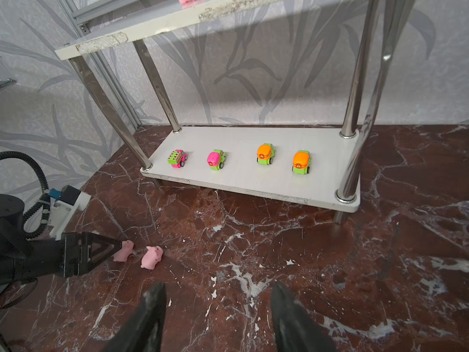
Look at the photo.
sideways move to the pink pig at (x=153, y=254) (cm): left by 12.2
camera depth of the pink pig at (x=153, y=254) (cm): 40.4
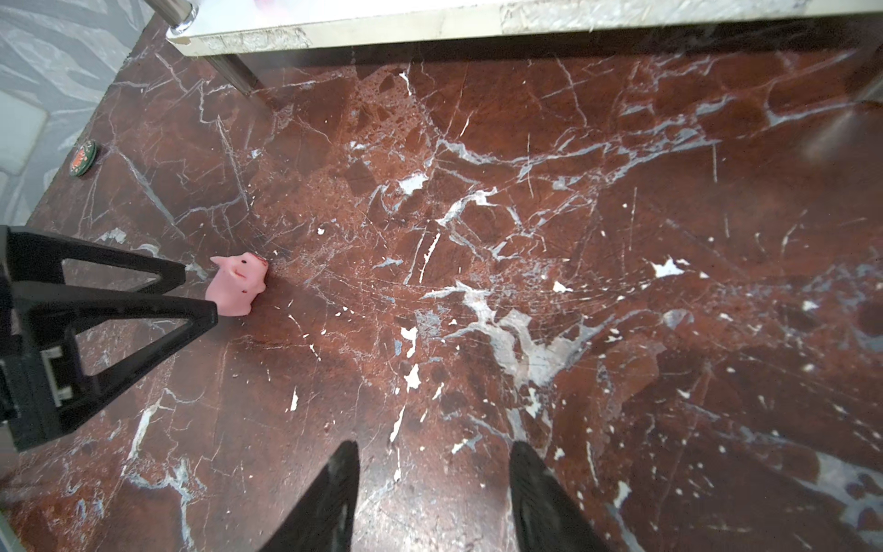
sideways move to the pink pig (cm): left by 13.1
camera depth of the pink pig (cm): 21.7
